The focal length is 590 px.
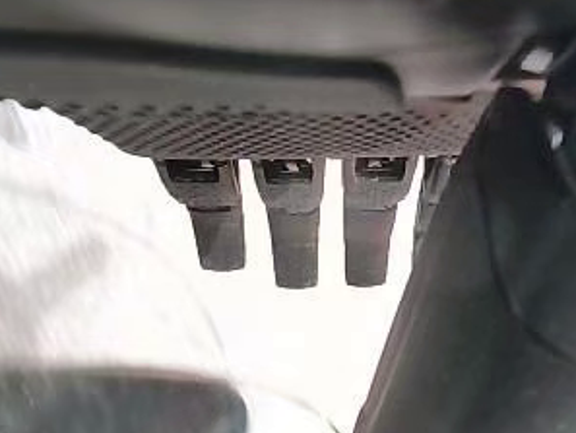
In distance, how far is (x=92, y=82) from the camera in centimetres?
6.7

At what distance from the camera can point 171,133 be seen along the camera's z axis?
0.300 feet

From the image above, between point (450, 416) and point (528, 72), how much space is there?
34 millimetres

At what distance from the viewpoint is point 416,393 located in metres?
0.058

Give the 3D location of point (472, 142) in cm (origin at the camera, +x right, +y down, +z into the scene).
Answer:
(1.9, -0.7, 6.1)

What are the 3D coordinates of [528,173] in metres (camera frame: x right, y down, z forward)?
(0.021, -0.004, 0.050)

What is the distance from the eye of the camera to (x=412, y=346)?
0.060 metres

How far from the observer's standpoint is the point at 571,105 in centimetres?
5.2

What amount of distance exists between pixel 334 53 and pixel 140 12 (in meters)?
0.017

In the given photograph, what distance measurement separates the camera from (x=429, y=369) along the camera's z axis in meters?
0.056

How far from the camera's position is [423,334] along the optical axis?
5.8cm

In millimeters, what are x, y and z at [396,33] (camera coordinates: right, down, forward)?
(10, -15, 54)

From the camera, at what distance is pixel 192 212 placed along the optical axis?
17.0 cm

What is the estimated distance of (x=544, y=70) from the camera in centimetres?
5.7
